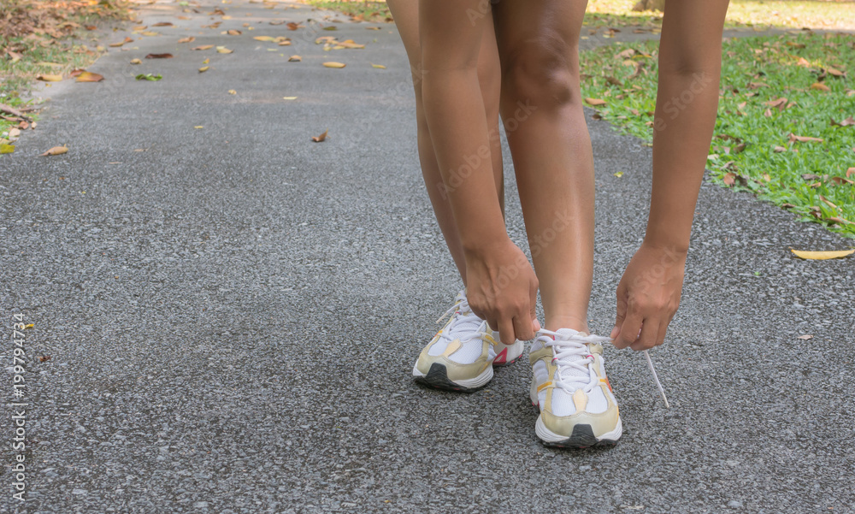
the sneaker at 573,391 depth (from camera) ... 1.25m
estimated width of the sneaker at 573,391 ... 0.09m
